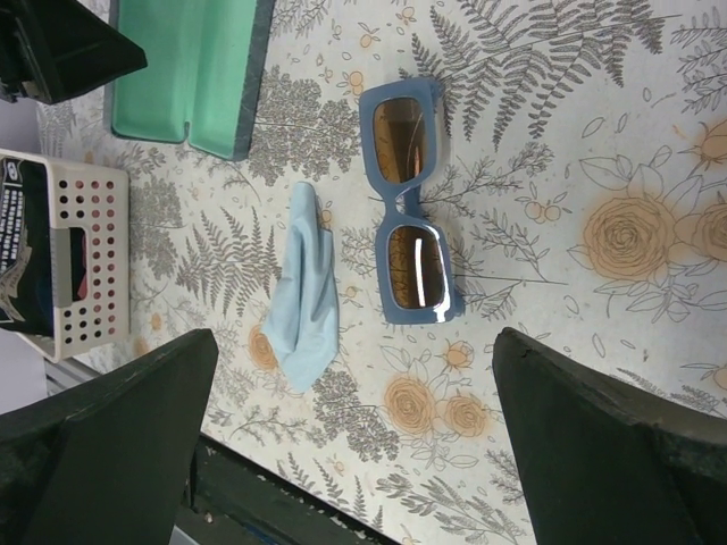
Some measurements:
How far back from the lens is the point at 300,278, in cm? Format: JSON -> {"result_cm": 37.1}
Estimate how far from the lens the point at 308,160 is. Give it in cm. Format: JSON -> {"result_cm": 36.4}
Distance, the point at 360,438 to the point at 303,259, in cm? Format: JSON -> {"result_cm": 14.0}
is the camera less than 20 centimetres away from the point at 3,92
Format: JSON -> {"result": false}
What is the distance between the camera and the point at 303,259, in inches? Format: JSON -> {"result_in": 14.4}
